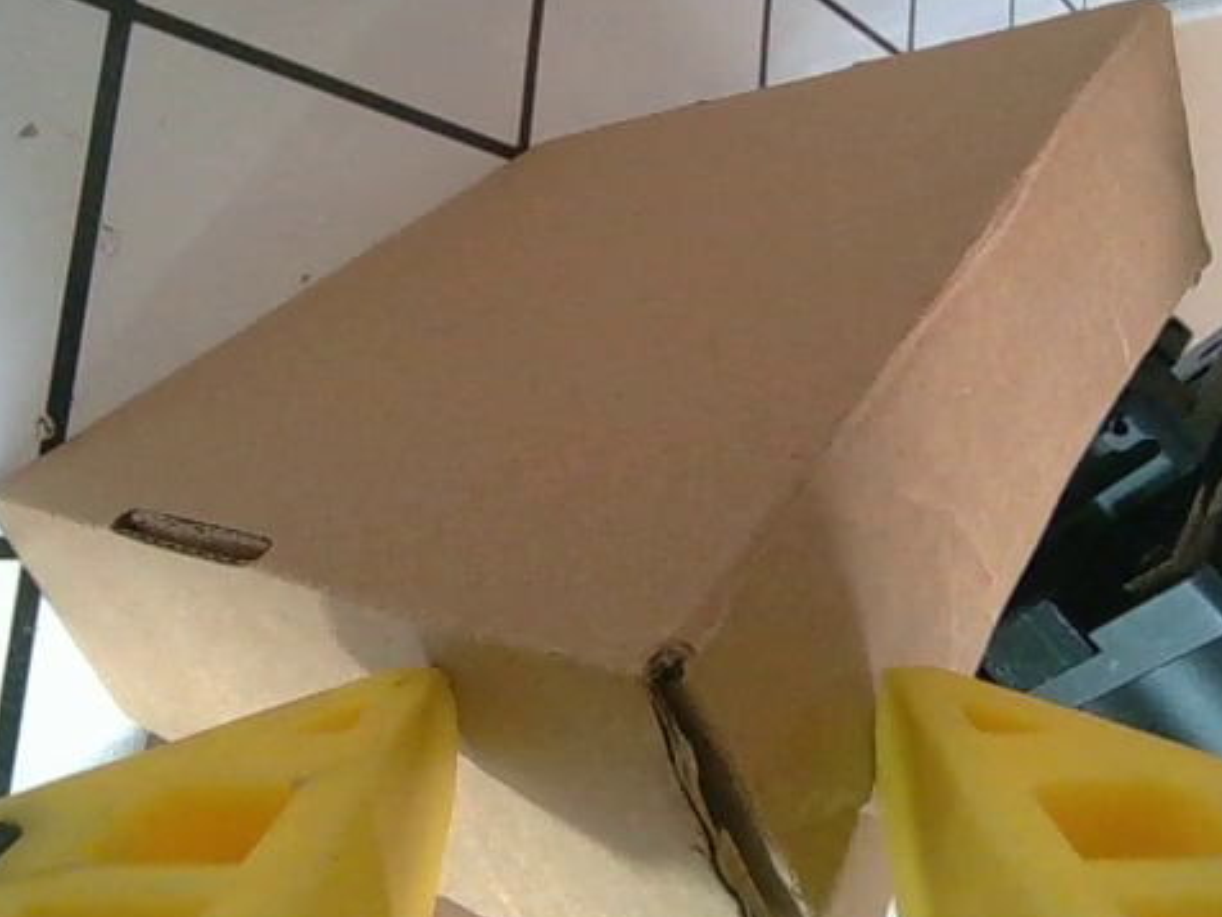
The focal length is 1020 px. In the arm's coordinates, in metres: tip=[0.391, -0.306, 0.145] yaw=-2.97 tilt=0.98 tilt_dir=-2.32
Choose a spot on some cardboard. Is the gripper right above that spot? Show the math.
Cardboard: pixel (694, 427)
Where the gripper would land: (657, 714)
Error right in the picture ~ 0.009 m
Error up in the picture ~ 0.027 m
Picture right, in the arm's axes = (cos(yaw), sin(yaw)) = (cos(-2.97), sin(-2.97)) = (-0.985, -0.171)
Picture up, in the arm's axes = (-sin(yaw), cos(yaw)) = (0.171, -0.985)
Move = error right * picture right + error up * picture up = 0.009 * (-0.985, -0.171) + 0.027 * (0.171, -0.985) = (-0.004, -0.028) m
Goal = tip + move = (0.391, -0.306) + (-0.004, -0.028) = (0.387, -0.334) m
Distance to move = sqrt((-0.004)**2 + (-0.028)**2) = 0.028 m
Lined up (within 0.02 m)? 0.028 >= 0.02, so no
